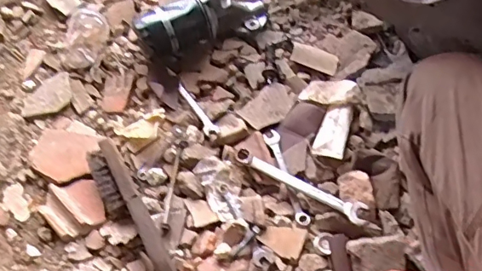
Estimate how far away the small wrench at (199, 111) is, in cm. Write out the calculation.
Edges: (178, 85), (218, 133)
Actual size parallel to the image plane ~ 9.7 cm
Size in the image = sqrt((218 - 178)**2 + (133 - 85)**2) = 62 px
Focal length ~ 490 px
Distance from the camera = focal length * actual size / size in the image = 490 * 9.7 / 62 = 76.7 cm
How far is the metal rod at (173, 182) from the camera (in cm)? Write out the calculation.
Edges: (182, 140), (162, 234)
Actual size parallel to the image plane ~ 13.6 cm
Size in the image = sqrt((182 - 162)**2 + (234 - 140)**2) = 96 px
Distance from the camera = focal length * actual size / size in the image = 490 * 13.6 / 96 = 69.4 cm
